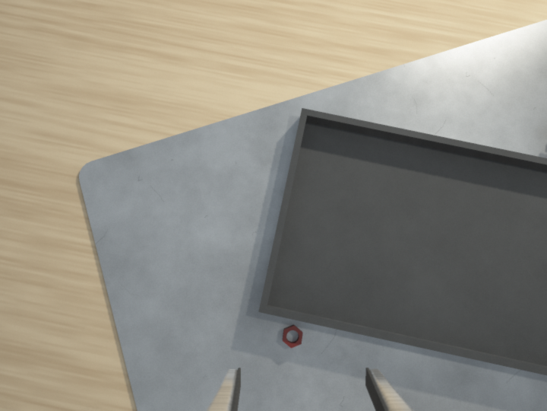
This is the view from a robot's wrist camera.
camera depth of the spot at pixel [82, 1] = 15.1 inches.
the nut at [297, 341] / the spot at pixel [82, 1] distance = 15.5 inches.
3D dist the spot at pixel [124, 32] to the tray at [413, 241] = 13.7 inches.
distance from camera to the tray at [413, 241] = 13.3 inches.
depth of the nut at [297, 341] = 12.4 inches.
the spot at pixel [38, 77] distance from lens = 14.5 inches.
the spot at pixel [452, 294] depth (from camera) = 13.0 inches.
the spot at pixel [452, 294] ↔ the spot at pixel [143, 49] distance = 14.7 inches.
